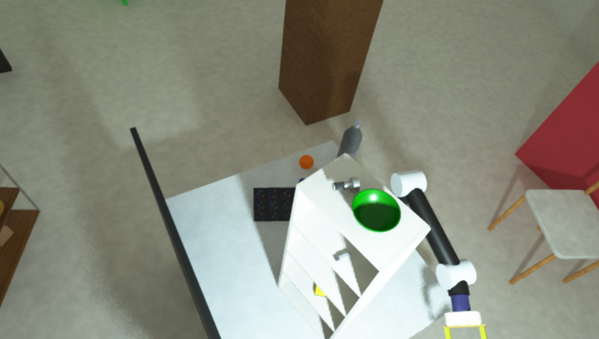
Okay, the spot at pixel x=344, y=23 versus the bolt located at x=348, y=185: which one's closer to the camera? Of the spot at pixel x=344, y=23 and the bolt located at x=348, y=185, nearest the camera position is the bolt located at x=348, y=185.
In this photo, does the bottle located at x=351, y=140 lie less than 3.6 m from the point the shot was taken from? yes
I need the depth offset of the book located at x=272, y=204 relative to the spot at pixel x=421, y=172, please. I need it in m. The distance from the camera to the book located at x=272, y=204 exceeds that to the spot at pixel x=421, y=172 by 0.38 m.
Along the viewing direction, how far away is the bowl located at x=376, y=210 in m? Measured from the camera, the bowl located at x=376, y=210 is 0.88 m away.
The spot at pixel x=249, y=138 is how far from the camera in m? From the lens, the spot at pixel x=249, y=138 is about 2.80 m away.
